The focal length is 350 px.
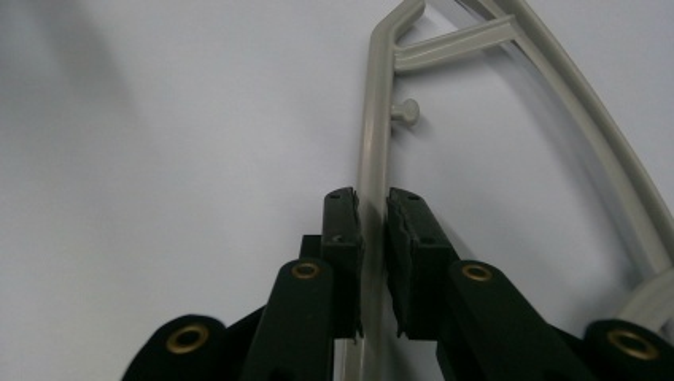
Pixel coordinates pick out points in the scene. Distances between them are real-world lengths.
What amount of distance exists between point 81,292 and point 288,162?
88 millimetres

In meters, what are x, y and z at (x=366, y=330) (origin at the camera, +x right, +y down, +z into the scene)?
(0.008, 0.036, 0.088)

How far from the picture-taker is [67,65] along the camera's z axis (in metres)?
0.167

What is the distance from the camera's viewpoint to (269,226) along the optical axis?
12.8 centimetres

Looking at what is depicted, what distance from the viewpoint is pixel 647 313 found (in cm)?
8.9

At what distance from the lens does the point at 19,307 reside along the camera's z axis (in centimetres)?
12.1

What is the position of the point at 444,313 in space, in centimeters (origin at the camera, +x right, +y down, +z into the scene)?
(2.2, 2.5, 6.9)

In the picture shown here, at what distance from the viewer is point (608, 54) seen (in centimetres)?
15.2

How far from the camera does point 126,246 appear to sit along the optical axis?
0.421 feet

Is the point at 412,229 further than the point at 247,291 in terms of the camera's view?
No

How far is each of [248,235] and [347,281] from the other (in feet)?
0.209

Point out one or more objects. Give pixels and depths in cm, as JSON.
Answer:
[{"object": "bar", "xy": [374, 119], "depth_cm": 12.6}]

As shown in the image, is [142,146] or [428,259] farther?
[142,146]

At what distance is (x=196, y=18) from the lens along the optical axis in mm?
176

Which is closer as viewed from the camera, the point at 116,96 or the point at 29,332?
the point at 29,332

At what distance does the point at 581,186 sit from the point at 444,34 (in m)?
0.090

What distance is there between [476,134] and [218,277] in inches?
4.45

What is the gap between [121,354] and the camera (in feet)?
0.371
